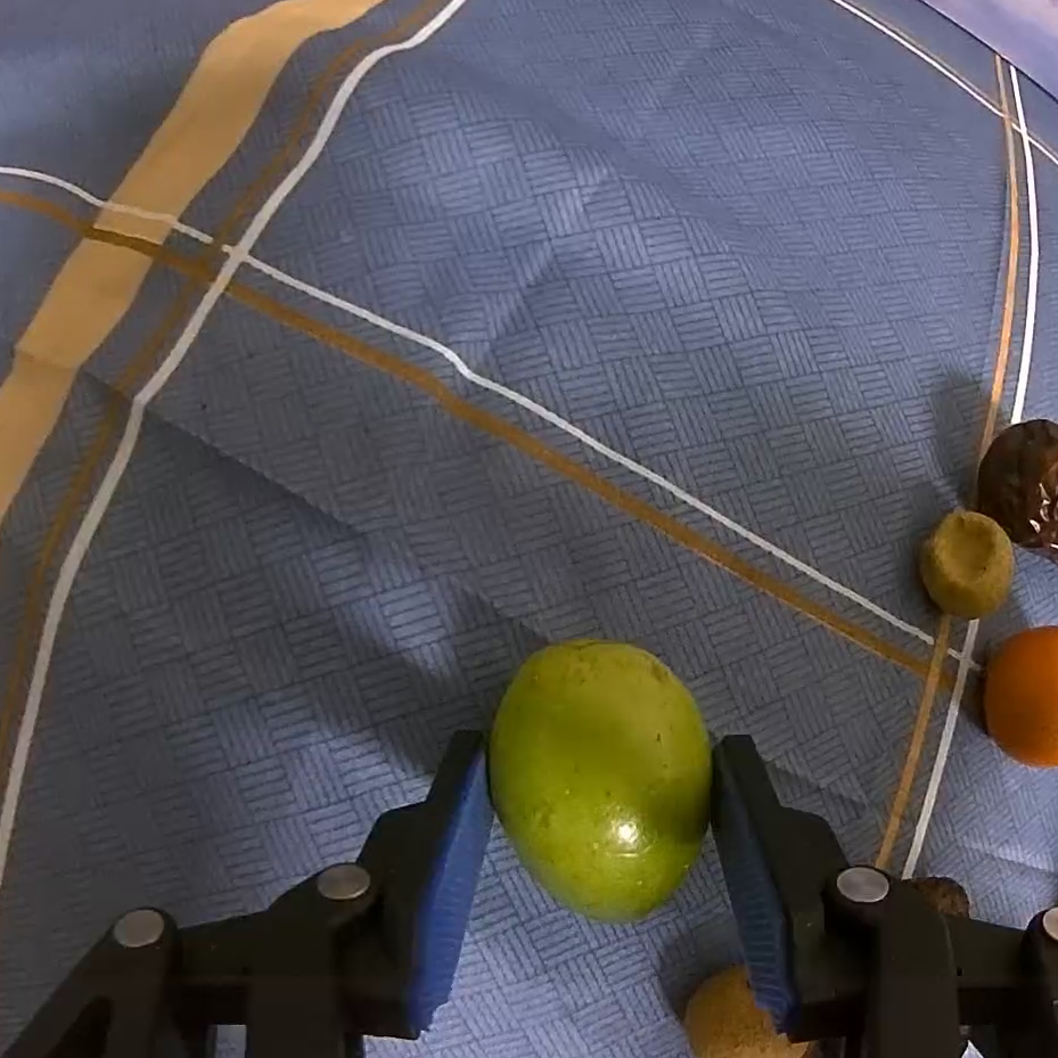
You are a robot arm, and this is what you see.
To head to the small tan fruit at (730, 1031), should the orange at (1047, 681) move down or up in the image?
Answer:
Down
Which way across the photo must the green fruit at (597, 748) be dragged so that it reaches the orange at (1047, 681)? Answer right or left.
Answer:
Right
Where the orange at (1047, 681) is the reference, is the small tan fruit at (730, 1031) right or left of it in the photo?
Answer:
Left
For reaching the green fruit at (597, 748), does the small tan fruit at (730, 1031) go up or down in the picture?
Answer:
Up
Is the green fruit at (597, 748) less broad than 7cm? Write 1 for yes and 0 for no.
Answer:
1
